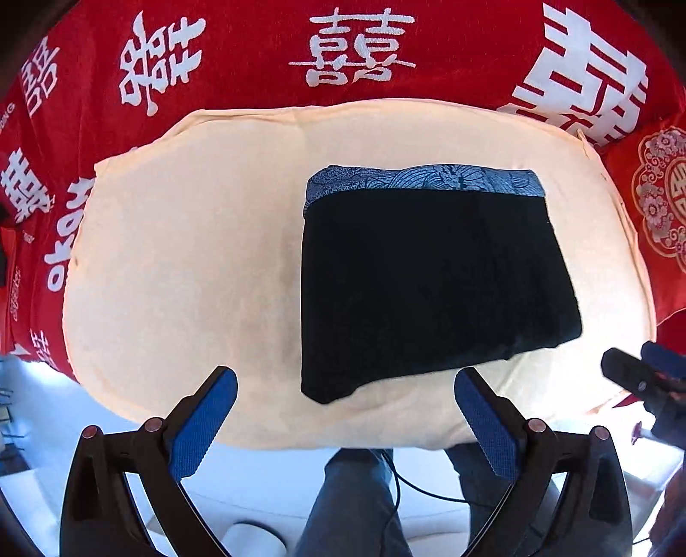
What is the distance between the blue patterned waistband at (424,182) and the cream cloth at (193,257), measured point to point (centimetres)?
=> approx. 25.3 centimeters
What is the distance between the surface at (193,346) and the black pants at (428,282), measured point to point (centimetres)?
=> approx. 23.5 centimeters
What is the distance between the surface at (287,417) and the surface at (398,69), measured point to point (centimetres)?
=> approx. 46.9 centimeters
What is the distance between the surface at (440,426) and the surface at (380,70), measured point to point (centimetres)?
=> approx. 46.7 centimeters
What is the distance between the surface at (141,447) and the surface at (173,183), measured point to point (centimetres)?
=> approx. 34.7 centimeters
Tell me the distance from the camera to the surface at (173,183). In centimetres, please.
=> approx. 28.2 centimeters
